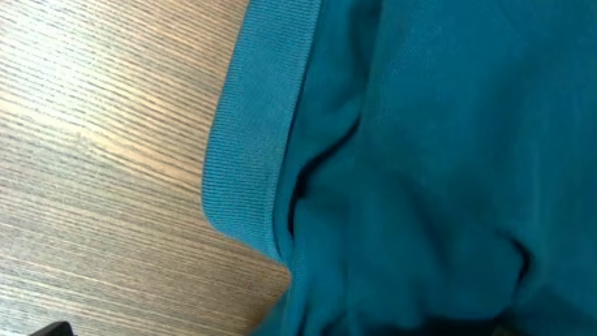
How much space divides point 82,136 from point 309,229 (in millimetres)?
115

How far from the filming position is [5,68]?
7.49 inches

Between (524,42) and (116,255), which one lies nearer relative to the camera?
(524,42)

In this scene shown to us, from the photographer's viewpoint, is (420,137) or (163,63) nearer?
(420,137)

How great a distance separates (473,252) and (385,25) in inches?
3.98

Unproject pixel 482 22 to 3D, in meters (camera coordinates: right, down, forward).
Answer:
(0.075, -0.059, 0.177)

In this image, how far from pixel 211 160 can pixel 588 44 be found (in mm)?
165

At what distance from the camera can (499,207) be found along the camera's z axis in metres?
0.176

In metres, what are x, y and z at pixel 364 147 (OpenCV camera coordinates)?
(0.028, -0.008, 0.181)

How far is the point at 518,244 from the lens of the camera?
0.179 m

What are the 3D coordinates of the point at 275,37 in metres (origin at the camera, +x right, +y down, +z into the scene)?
(-0.010, -0.056, 0.186)

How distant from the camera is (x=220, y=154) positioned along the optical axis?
0.175 m

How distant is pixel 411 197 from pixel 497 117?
4.8 cm

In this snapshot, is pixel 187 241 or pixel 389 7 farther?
pixel 187 241

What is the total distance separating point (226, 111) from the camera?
17.9cm

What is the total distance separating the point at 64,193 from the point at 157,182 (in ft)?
0.141

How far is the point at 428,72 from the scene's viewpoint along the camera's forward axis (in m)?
0.175

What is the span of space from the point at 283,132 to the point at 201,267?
0.268 feet

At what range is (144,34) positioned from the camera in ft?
0.655

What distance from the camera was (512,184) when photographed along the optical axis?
17.6cm

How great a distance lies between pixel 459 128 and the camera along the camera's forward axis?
0.579 feet
